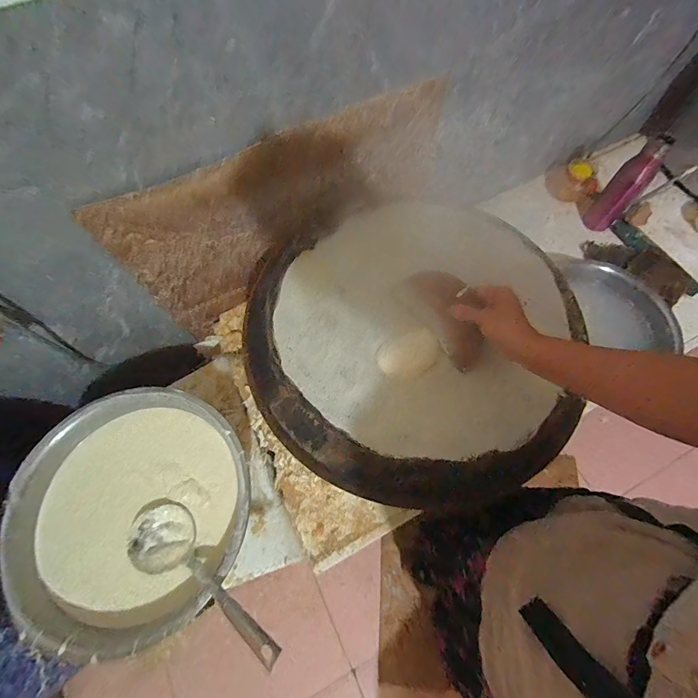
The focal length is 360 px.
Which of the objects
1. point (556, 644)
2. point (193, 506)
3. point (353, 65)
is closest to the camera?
point (556, 644)

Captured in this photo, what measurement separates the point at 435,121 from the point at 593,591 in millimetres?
815

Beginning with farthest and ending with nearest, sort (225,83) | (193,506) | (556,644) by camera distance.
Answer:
(193,506), (225,83), (556,644)

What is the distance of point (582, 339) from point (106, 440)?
879 millimetres

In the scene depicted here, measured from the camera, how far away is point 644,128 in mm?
1102

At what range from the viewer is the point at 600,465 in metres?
1.233

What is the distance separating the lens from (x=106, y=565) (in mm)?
629

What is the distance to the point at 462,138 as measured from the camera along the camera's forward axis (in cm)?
82.9

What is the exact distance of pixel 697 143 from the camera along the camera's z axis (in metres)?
1.068

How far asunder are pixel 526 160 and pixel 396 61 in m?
0.577

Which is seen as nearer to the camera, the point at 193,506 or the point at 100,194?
the point at 100,194

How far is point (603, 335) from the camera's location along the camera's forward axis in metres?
0.849

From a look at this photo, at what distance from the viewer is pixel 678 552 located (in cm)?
36.6

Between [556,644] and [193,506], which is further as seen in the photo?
[193,506]

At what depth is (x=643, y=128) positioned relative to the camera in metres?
1.104

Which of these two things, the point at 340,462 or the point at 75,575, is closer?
the point at 340,462

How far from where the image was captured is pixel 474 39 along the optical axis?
0.621 m

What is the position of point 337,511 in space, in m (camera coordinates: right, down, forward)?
(-0.024, 0.341, 0.743)

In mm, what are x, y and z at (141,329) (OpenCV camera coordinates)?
(-499, -48, 853)

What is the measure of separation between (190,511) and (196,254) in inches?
19.40

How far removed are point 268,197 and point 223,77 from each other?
20.7 centimetres

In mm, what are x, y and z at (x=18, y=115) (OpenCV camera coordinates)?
(-388, -273, 416)

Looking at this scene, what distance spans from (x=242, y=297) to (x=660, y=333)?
3.195 ft
